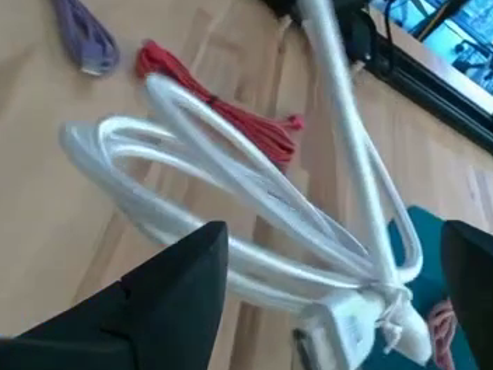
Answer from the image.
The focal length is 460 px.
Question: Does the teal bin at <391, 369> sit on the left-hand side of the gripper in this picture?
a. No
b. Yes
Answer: a. No

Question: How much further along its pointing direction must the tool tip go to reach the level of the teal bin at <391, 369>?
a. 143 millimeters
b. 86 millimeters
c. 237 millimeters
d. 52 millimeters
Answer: a. 143 millimeters

